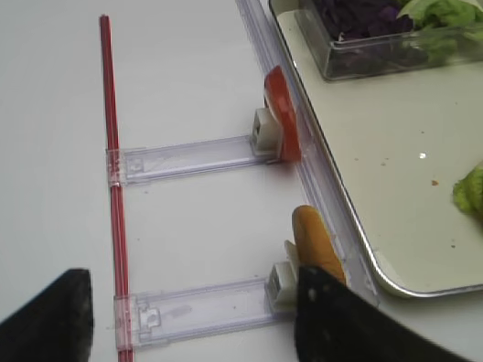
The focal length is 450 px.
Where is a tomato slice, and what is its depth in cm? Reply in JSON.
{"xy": [278, 100], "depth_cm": 36.1}
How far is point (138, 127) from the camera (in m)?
0.43
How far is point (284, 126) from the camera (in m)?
0.36
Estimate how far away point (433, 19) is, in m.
0.44
